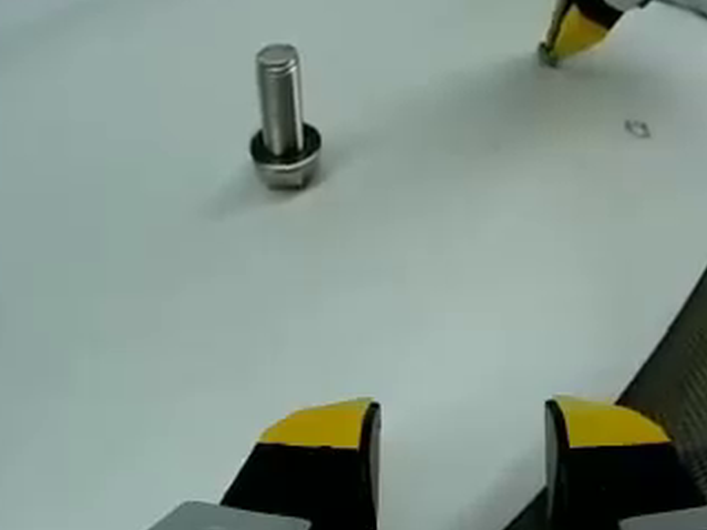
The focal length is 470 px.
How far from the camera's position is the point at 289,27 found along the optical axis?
1.096ft

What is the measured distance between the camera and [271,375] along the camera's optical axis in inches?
6.99

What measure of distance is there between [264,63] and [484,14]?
26.8cm

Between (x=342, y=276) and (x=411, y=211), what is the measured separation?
49 mm

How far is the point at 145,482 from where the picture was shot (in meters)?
0.151

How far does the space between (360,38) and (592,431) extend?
1.032ft

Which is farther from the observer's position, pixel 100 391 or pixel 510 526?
pixel 100 391

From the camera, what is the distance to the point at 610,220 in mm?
219

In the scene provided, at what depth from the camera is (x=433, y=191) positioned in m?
0.232

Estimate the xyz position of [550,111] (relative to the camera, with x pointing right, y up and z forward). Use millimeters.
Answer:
(126, 98, 273)

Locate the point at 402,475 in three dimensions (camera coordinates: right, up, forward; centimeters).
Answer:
(1.4, -7.5, 15.5)

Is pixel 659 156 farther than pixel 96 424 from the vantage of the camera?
Yes

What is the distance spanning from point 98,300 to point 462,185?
0.189m

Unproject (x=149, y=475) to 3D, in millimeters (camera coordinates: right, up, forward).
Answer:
(-80, -80, 153)

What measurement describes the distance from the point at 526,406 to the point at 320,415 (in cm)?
9.4

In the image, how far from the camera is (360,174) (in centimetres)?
23.9

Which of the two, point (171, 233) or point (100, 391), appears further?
point (171, 233)

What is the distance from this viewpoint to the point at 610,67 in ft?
1.027

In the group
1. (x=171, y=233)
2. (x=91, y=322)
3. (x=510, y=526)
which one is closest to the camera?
(x=510, y=526)

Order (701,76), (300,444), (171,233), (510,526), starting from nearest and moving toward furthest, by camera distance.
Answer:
(300,444) → (510,526) → (171,233) → (701,76)

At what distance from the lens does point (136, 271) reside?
204mm

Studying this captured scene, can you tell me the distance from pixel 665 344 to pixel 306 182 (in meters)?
0.194

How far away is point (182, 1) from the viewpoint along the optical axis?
0.372 metres
